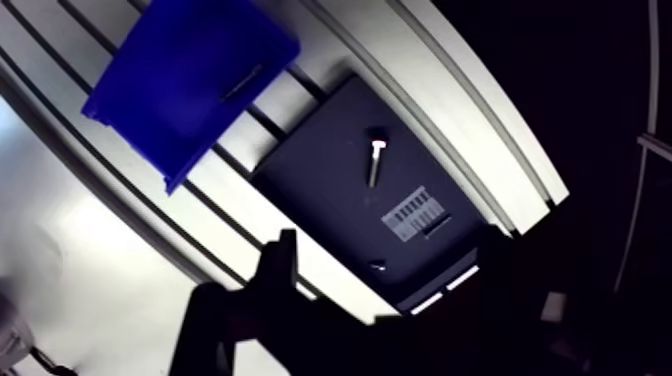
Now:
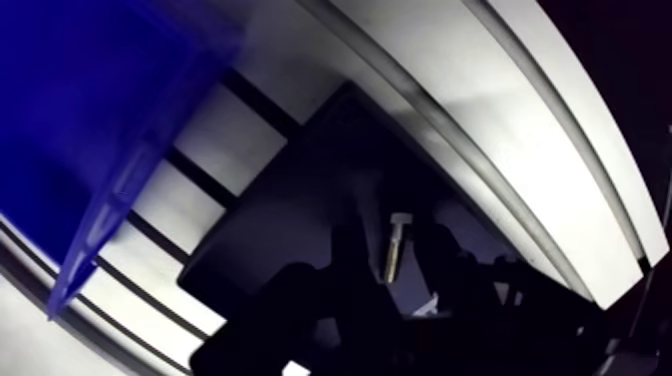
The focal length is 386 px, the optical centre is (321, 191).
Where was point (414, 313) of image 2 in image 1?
[388, 215]
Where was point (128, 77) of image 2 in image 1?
[230, 61]
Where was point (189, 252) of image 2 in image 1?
[251, 169]
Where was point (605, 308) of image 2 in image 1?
[522, 233]
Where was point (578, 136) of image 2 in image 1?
[488, 110]
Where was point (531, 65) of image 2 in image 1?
[456, 68]
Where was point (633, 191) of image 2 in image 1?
[531, 147]
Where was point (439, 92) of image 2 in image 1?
[402, 81]
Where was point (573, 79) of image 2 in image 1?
[481, 76]
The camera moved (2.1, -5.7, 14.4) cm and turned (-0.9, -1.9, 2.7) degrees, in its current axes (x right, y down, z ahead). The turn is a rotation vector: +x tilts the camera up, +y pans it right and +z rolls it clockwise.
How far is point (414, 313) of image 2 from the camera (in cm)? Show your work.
Same point in image 1: (388, 215)
Lens distortion: too large to triangulate
Depth by eye ~ 20.7 cm
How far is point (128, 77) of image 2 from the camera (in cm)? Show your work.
Same point in image 1: (230, 61)
Lens distortion: too large to triangulate
Depth by eye ~ 16.2 cm
